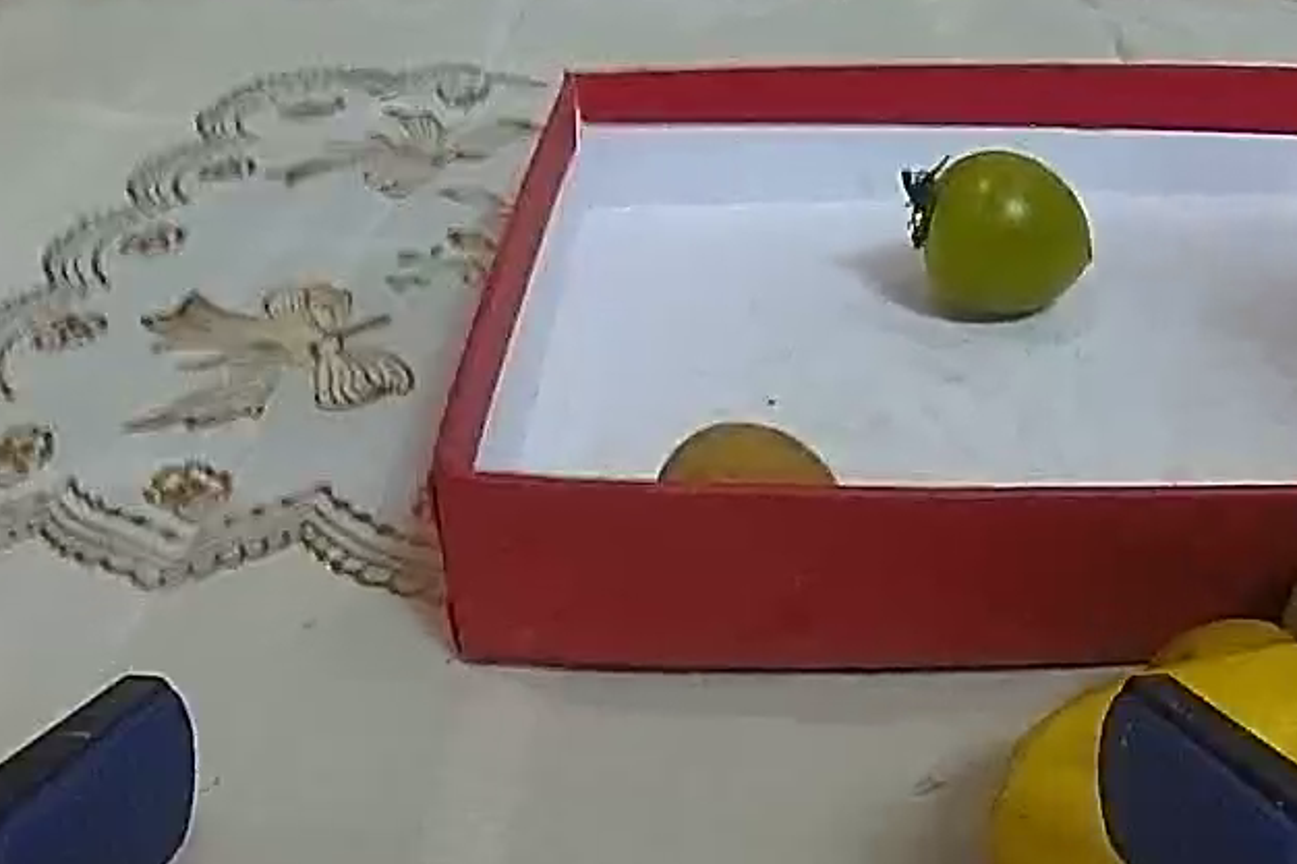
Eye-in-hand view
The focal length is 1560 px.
- dist the shallow red-rimmed tray @ (x=1266, y=380) to the green tomato @ (x=1001, y=231)? Tell me briefly.
- About 6.2 centimeters.
- Set the gripper width for the green tomato @ (x=1001, y=231): how wide is it? Tell me briefly.
- 3.5 centimeters wide.
- Can you tell how far the green tomato @ (x=1001, y=231) is from the camera? Tell me briefly.
- About 30.7 centimeters from the camera.
- Estimate the camera's range to the shallow red-rimmed tray. Tell me briefly.
- The camera is 29.5 centimeters from the shallow red-rimmed tray.
